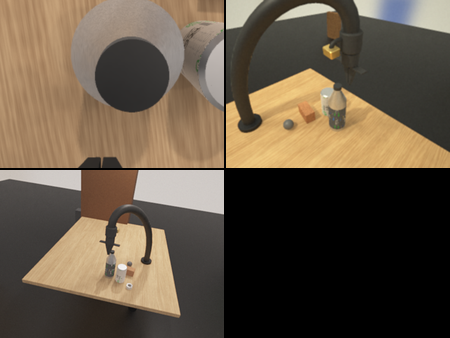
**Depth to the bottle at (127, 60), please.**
Approx. 12.2 cm.

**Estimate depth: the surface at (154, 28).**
Approx. 15.6 cm.

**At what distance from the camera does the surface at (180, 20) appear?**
Approx. 32.4 cm.

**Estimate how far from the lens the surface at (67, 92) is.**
Approx. 34.6 cm.

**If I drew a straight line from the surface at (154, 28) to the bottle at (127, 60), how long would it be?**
Approx. 4.3 cm.

